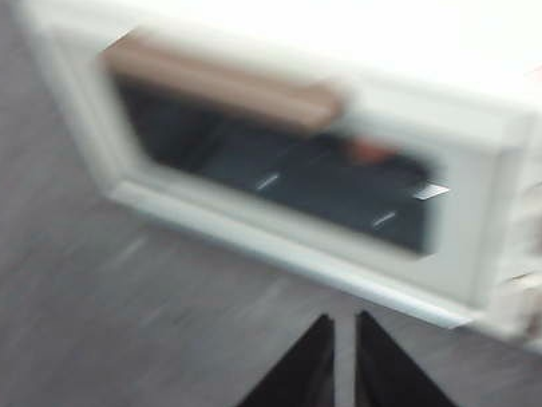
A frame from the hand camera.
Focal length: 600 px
**Question:** How much is the distance from point [455, 7] to point [265, 218]? Report lengths in m. Just the number.
**Answer:** 0.195

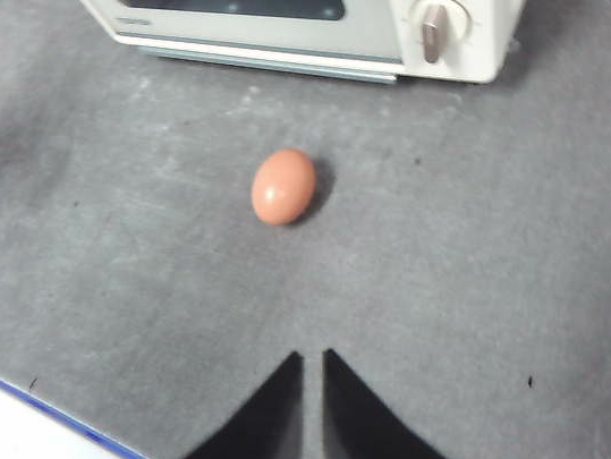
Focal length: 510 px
**Question:** How much is the distance from point [115, 312] to point [28, 149]? Report lengths in m. Just the number.
**Answer:** 0.229

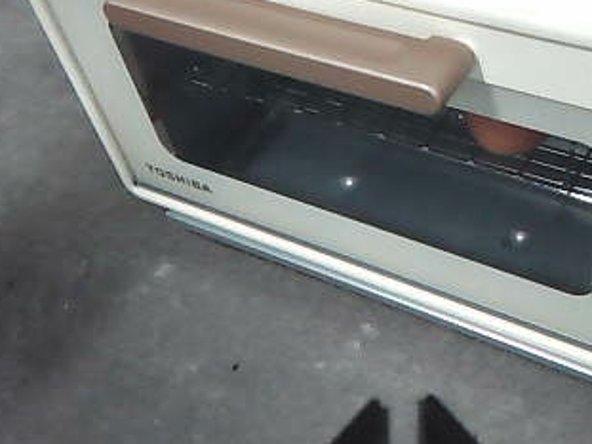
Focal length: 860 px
**Question:** How much is the distance from point [242, 117] to point [324, 204]? Report lengths in m. Just the number.
**Answer:** 0.125

